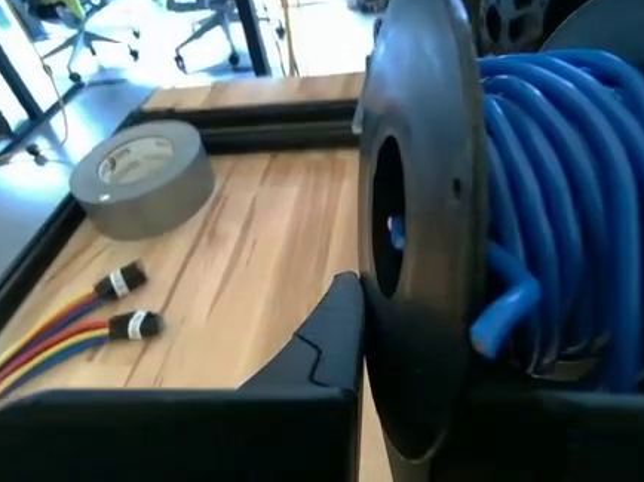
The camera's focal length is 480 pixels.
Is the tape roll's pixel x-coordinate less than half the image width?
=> yes
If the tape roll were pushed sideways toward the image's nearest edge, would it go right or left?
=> left
